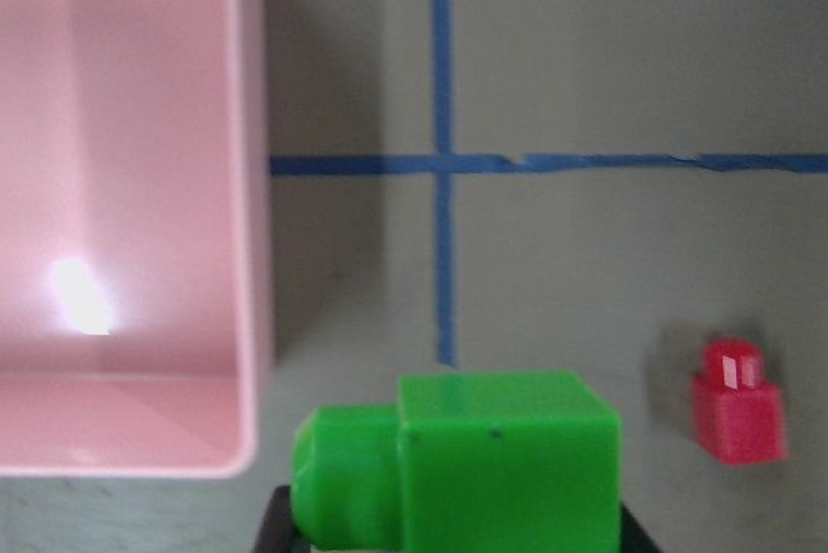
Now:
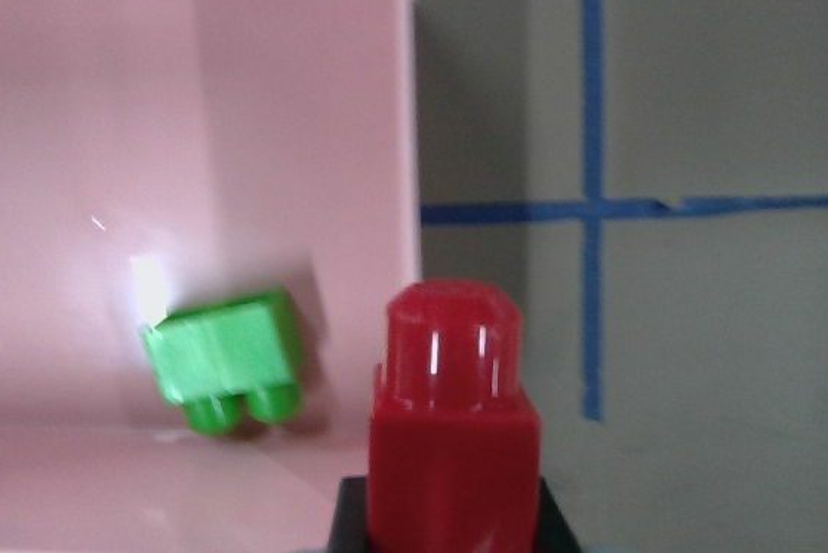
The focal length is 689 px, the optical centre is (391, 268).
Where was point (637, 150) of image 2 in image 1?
[483, 109]
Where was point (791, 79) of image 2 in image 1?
[618, 48]
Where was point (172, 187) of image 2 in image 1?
[42, 132]
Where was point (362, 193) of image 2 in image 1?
[227, 143]
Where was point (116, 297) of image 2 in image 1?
out of view
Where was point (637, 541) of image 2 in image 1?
hidden
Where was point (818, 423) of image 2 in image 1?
[651, 368]
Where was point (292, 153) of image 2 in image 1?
[161, 102]
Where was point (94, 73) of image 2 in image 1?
out of view
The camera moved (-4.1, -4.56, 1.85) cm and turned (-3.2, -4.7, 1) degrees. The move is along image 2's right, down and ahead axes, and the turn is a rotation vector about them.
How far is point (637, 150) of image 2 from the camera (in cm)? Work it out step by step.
Same point in image 1: (483, 109)
Lens distortion: small
With the camera's turn undone = (483, 109) rotated by (3.2, 4.7, -1) degrees = (540, 63)
Parallax in x = 540 − 637 = -97 px
Pixels from centre = 540 − 391 = 149 px
Depth = (focal length × move right − pixels from centre × move ahead) ÷ parallax = (689 × (-4.1) − 149 × 1.85) ÷ (-97) = (-2824.9 − 275.65) ÷ (-97) = -3100.55 ÷ (-97) = 32.0 cm
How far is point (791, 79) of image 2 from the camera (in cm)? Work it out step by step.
Same point in image 1: (618, 48)
Lens distortion: small
With the camera's turn undone = (618, 48) rotated by (3.2, 4.7, -1) degrees = (683, -8)
Parallax in x = 683 − 791 = -108 px
Pixels from centre = 683 − 391 = 292 px
Depth = (focal length × move right − pixels from centre × move ahead) ÷ parallax = (689 × (-4.1) − 292 × 1.85) ÷ (-108) = (-2824.9 − 540.2) ÷ (-108) = -3365.1 ÷ (-108) = 31.2 cm
